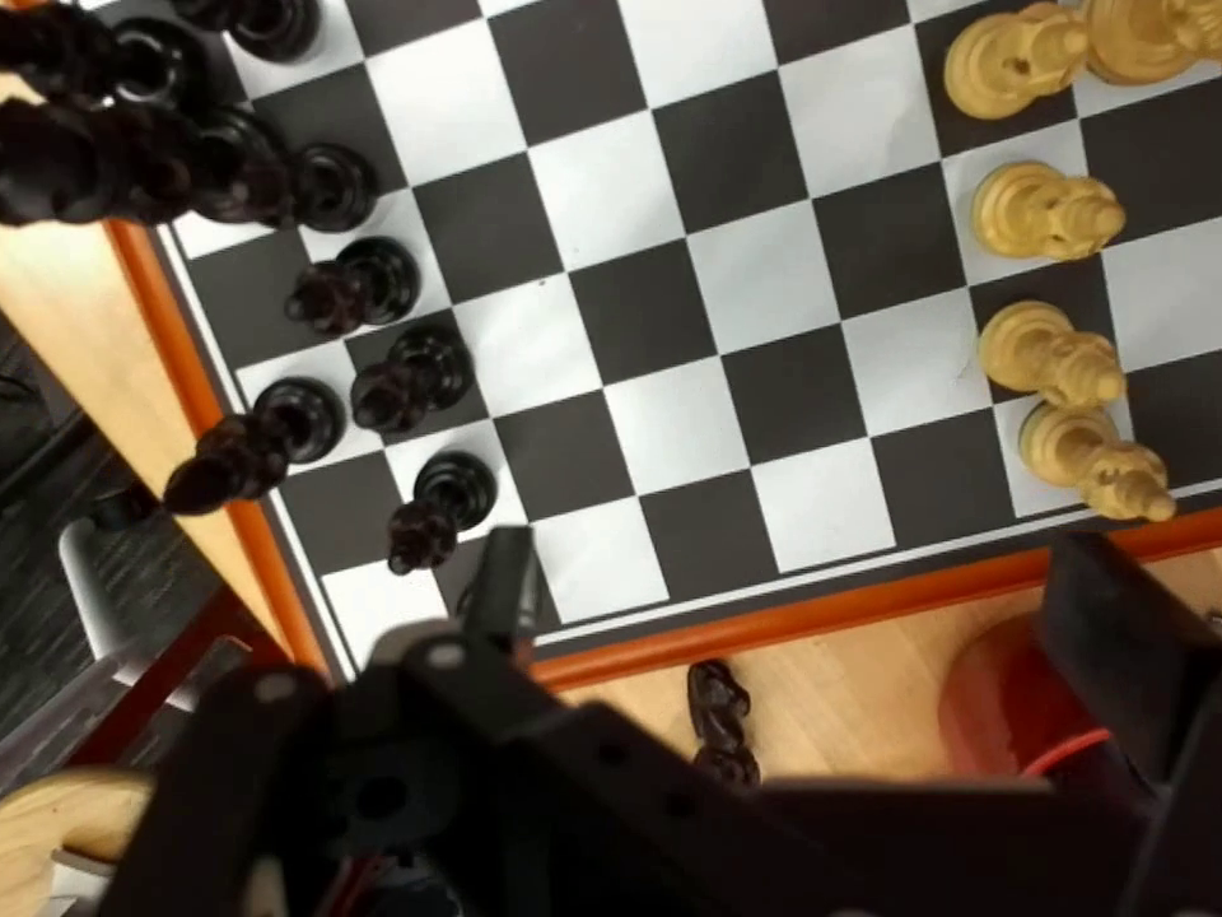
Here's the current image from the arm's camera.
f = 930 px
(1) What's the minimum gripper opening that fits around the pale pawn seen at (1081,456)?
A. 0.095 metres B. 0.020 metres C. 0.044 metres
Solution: B.
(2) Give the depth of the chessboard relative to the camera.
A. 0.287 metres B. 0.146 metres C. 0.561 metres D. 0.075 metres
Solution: A.
